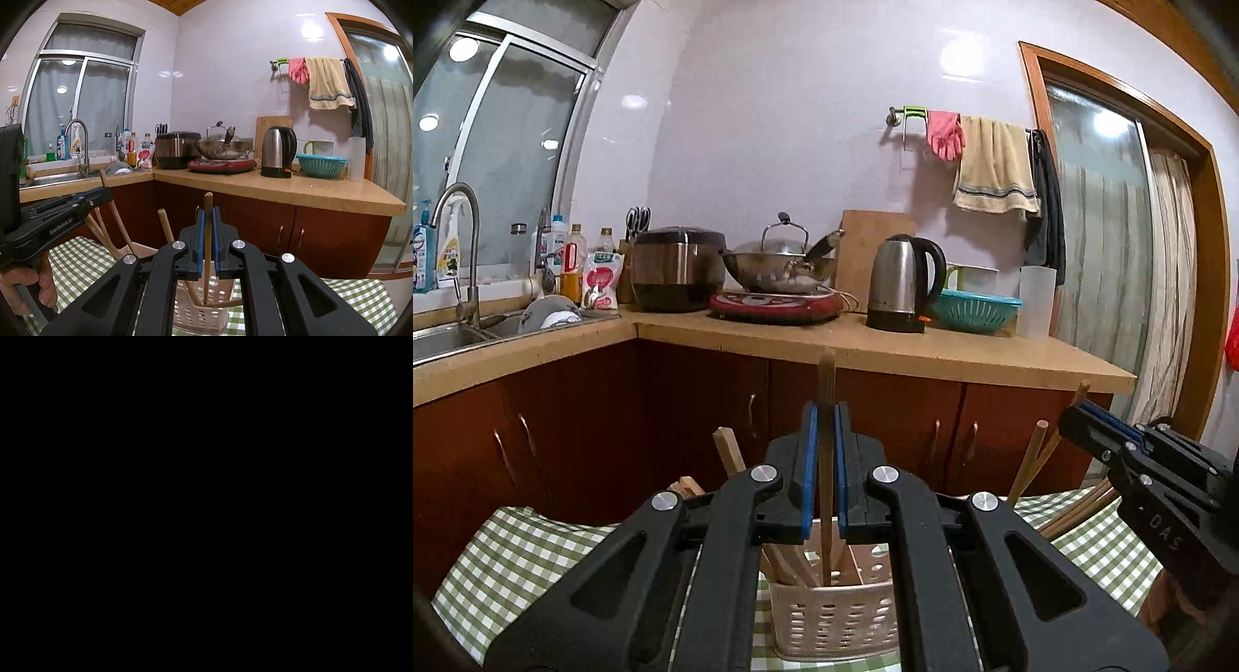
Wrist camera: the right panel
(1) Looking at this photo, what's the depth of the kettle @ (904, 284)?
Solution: 72.3 cm
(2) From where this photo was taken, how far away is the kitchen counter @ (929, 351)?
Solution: 55.9 cm
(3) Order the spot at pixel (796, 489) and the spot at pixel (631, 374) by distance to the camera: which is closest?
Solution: the spot at pixel (796, 489)
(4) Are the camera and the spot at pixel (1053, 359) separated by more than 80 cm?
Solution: no
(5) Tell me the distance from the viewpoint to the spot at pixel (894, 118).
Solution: 94.5 cm
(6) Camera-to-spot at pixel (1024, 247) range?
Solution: 94.0 cm
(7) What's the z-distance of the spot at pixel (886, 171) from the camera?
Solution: 101.6 cm
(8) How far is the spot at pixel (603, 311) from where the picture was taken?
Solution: 77.2 cm
